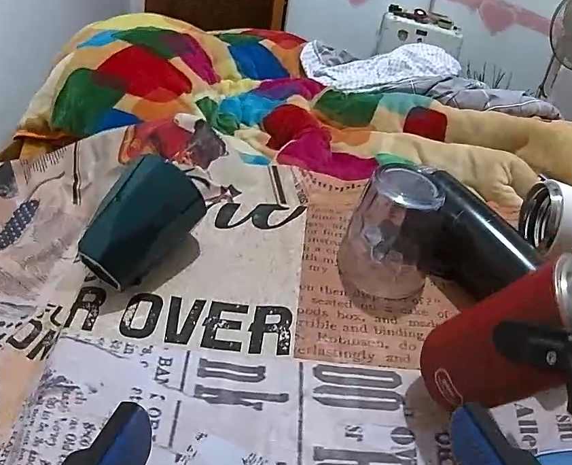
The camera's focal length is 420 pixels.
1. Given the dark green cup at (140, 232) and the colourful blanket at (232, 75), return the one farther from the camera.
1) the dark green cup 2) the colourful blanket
2)
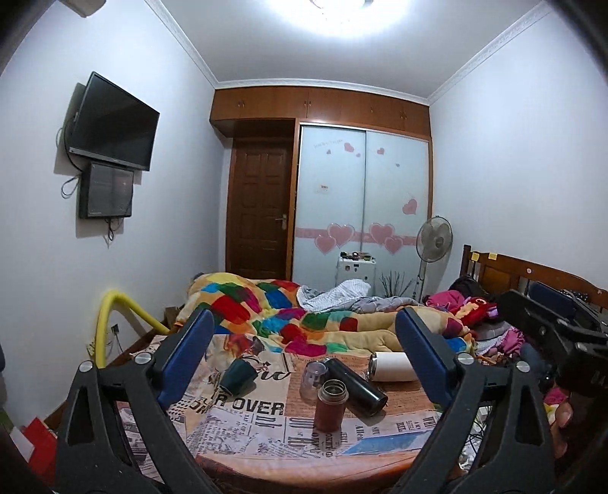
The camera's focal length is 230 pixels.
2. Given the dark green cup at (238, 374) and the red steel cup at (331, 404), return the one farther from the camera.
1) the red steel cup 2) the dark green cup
2)
